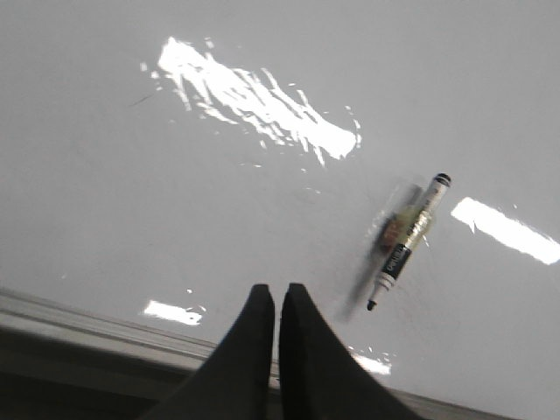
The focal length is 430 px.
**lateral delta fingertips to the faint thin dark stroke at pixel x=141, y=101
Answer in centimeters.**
8 cm to the left

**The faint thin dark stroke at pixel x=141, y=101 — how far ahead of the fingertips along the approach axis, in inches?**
approximately 7 in

